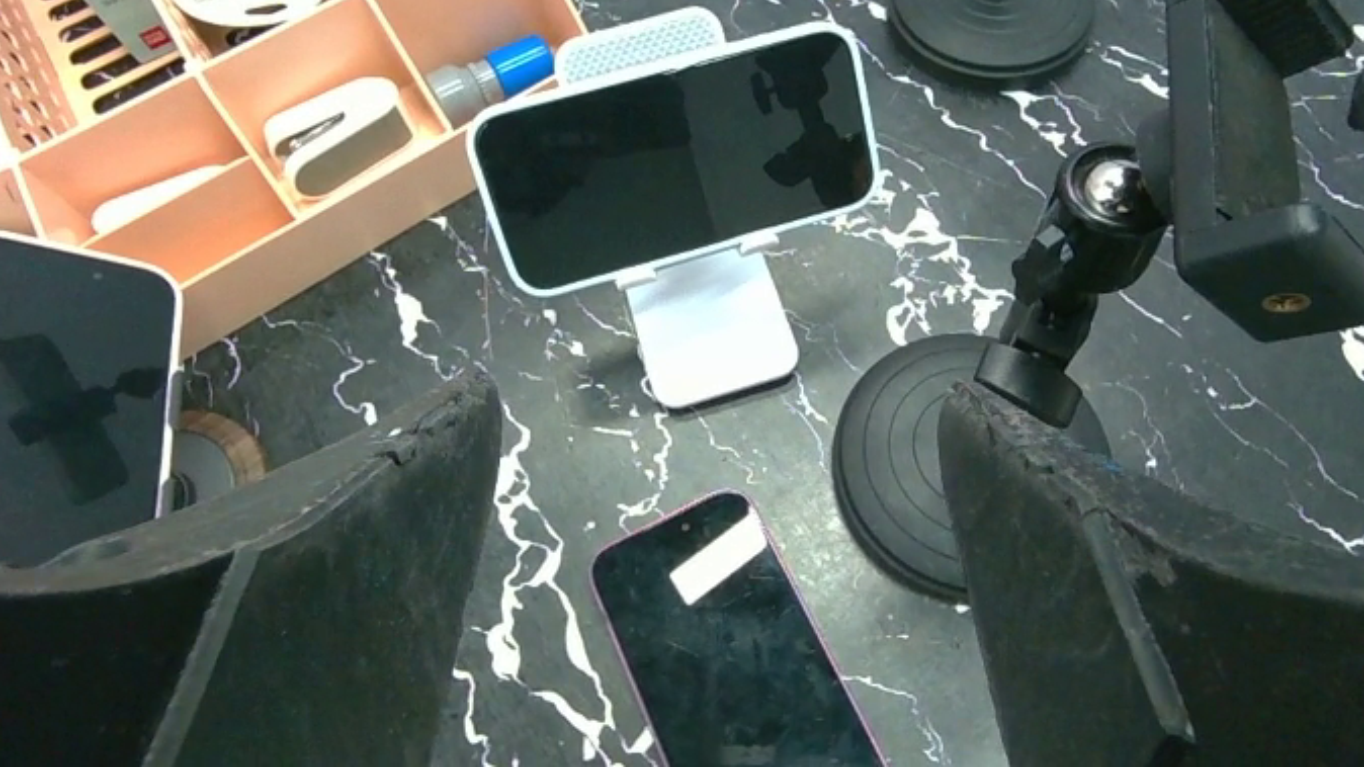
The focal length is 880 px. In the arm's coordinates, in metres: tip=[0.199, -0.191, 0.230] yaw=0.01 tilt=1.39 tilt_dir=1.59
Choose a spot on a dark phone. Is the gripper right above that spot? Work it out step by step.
Dark phone: pixel (35, 472)
Where the gripper would land: (751, 610)
Gap right in the picture ≈ -0.235 m
Gap up in the picture ≈ 0.030 m
Picture right, in the arm's axes = (cos(yaw), sin(yaw)) = (cos(0.01), sin(0.01)) = (1.000, 0.010)
Picture up, in the arm's axes = (-sin(yaw), cos(yaw)) = (-0.010, 1.000)
Move = gap right · picture right + gap up · picture up = -0.235 · (1.000, 0.010) + 0.030 · (-0.010, 1.000) = (-0.235, 0.028) m
Target = tip + move = (0.199, -0.191) + (-0.235, 0.028) = (-0.036, -0.163) m
Length of the move = √((-0.235)² + 0.028²) = 0.237 m
Lined up (within 0.02 m)? 0.237 ≥ 0.02, so no
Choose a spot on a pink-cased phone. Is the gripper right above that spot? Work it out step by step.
Pink-cased phone: pixel (725, 492)
Where the gripper would land: (751, 610)
Gap right in the picture ≈ -0.011 m
Gap up in the picture ≈ 0.047 m
Picture right, in the arm's axes = (cos(yaw), sin(yaw)) = (cos(0.01), sin(0.01)) = (1.000, 0.010)
Picture up, in the arm's axes = (-sin(yaw), cos(yaw)) = (-0.010, 1.000)
Move = gap right · picture right + gap up · picture up = -0.011 · (1.000, 0.010) + 0.047 · (-0.010, 1.000) = (-0.011, 0.047) m
Target = tip + move = (0.199, -0.191) + (-0.011, 0.047) = (0.188, -0.144) m
Length of the move = √((-0.011)² + 0.047²) = 0.048 m
Lined up (within 0.02 m)? 0.048 ≥ 0.02, so no
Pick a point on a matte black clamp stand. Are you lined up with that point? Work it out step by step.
Matte black clamp stand: pixel (994, 27)
Where the gripper would land: (751, 610)
Gap right in the picture ≈ 0.132 m
Gap up in the picture ≈ 0.288 m
Picture right, in the arm's axes = (cos(yaw), sin(yaw)) = (cos(0.01), sin(0.01)) = (1.000, 0.010)
Picture up, in the arm's axes = (-sin(yaw), cos(yaw)) = (-0.010, 1.000)
Move = gap right · picture right + gap up · picture up = 0.132 · (1.000, 0.010) + 0.288 · (-0.010, 1.000) = (0.129, 0.289) m
Target = tip + move = (0.199, -0.191) + (0.129, 0.289) = (0.328, 0.098) m
Length of the move = √(0.129² + 0.289²) = 0.316 m
Lined up (within 0.02 m)? 0.316 ≥ 0.02, so no
